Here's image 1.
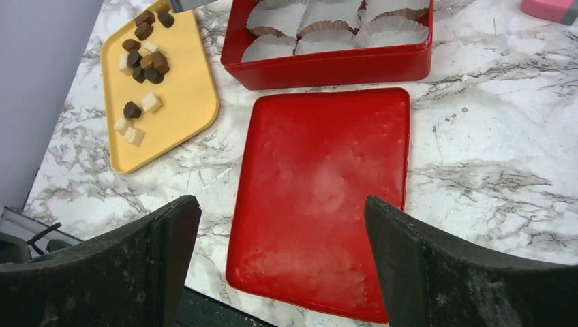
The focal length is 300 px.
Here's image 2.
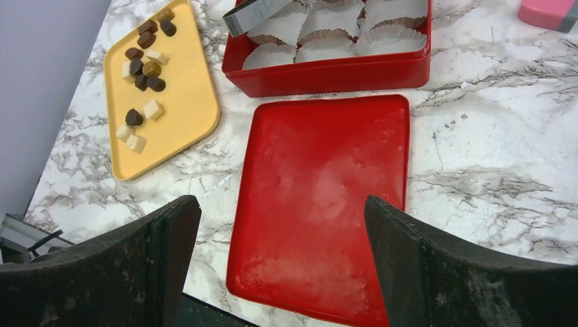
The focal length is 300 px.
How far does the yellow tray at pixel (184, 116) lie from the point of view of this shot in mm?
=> 474 mm
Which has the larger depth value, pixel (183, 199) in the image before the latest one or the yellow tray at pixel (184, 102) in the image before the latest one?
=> The yellow tray at pixel (184, 102) in the image before the latest one
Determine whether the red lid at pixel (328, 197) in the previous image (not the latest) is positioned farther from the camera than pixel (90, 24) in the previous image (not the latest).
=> No
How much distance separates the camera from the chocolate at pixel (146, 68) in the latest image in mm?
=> 518 mm
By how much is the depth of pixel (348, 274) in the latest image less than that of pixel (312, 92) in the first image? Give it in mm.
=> 63 mm
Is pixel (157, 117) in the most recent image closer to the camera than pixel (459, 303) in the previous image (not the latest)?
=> No
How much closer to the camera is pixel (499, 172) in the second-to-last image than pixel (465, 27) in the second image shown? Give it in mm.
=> 52 mm
